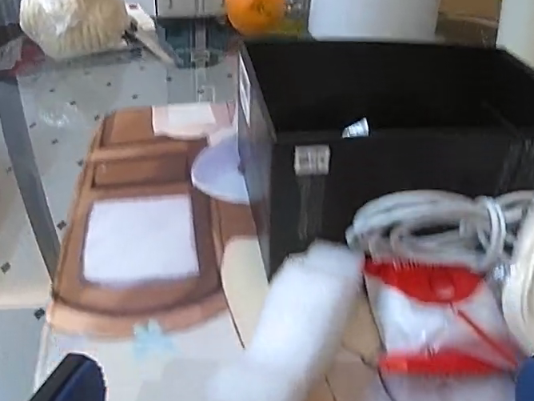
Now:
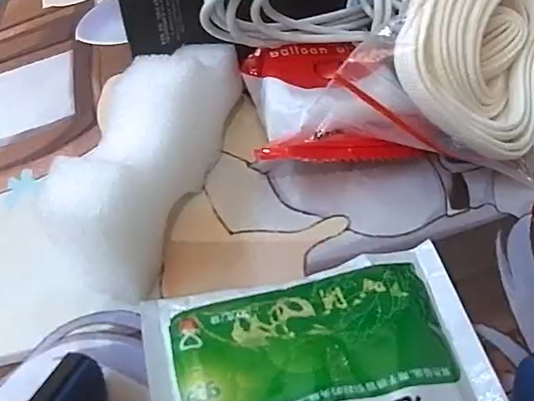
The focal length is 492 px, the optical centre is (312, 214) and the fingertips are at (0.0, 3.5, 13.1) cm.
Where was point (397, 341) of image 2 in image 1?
out of view
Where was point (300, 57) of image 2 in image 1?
[418, 271]
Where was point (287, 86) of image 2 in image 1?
[407, 300]
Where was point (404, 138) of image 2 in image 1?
[496, 359]
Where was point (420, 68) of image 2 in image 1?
[523, 306]
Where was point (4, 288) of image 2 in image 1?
out of view
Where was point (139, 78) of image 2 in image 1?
[292, 284]
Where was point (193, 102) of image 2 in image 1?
[336, 315]
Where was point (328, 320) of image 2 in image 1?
out of view
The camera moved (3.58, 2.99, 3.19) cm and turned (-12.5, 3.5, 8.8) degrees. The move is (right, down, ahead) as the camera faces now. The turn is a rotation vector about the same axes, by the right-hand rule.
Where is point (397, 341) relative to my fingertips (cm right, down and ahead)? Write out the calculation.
In image 1: out of view, so can't triangulate
Depth ≈ 11.4 cm
Right of the camera ≈ 2.1 cm
Down from the camera ≈ 3.1 cm
Offset = (right, down, depth) - fingertips = (2.1, 3.1, 11.4) - (0.0, 3.5, 13.1) = (2.1, -0.4, -1.7) cm
Would closing now pinch that exact spot? maybe
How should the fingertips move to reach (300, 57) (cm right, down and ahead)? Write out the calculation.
In image 1: (418, 271)
Lens distortion: too large to triangulate
Depth ≈ 17.0 cm
Right of the camera ≈ -0.4 cm
Down from the camera ≈ -5.6 cm
Offset = (right, down, depth) - fingertips = (-0.4, -5.6, 17.0) - (0.0, 3.5, 13.1) = (-0.4, -9.1, 3.9) cm
Would closing now pinch that exact spot? no
